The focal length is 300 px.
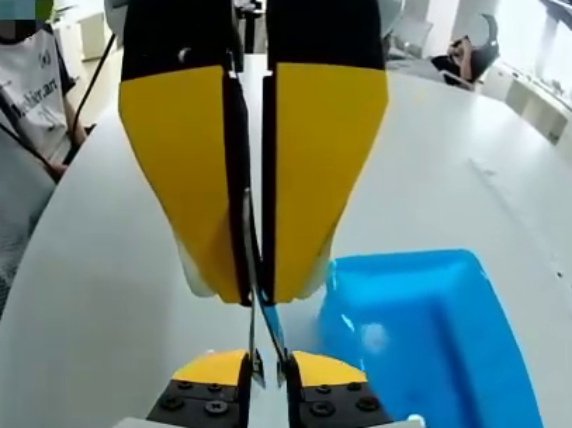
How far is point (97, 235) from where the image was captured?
22.4 cm

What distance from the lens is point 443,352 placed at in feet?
0.60

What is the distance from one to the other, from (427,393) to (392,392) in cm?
2.8

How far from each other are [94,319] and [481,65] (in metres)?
2.28

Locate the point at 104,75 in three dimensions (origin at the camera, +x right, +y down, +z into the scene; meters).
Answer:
(-1.891, -1.488, 2.463)

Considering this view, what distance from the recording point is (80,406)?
12.4 cm

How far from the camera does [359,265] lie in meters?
0.17

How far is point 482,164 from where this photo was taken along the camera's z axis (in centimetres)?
40.9

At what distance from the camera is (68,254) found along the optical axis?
20.3 cm

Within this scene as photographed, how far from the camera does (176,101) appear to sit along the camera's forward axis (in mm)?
48

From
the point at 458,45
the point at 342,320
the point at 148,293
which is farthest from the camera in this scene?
the point at 458,45

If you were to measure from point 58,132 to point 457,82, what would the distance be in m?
2.21

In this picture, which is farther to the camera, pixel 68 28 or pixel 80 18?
pixel 80 18

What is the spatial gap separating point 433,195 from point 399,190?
0.05 meters

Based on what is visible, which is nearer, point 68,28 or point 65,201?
point 65,201

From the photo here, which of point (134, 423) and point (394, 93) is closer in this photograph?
point (134, 423)

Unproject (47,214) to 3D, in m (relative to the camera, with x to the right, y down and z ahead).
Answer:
(-0.241, -0.001, 0.230)

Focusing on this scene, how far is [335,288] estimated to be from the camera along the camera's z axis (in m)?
0.16

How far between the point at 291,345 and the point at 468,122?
613 mm

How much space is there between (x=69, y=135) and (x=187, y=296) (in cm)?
77.1

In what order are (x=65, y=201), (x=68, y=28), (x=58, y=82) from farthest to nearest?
(x=68, y=28) → (x=58, y=82) → (x=65, y=201)

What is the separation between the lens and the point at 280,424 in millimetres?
143

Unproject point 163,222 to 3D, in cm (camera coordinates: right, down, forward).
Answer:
(-10.7, 0.7, 24.5)
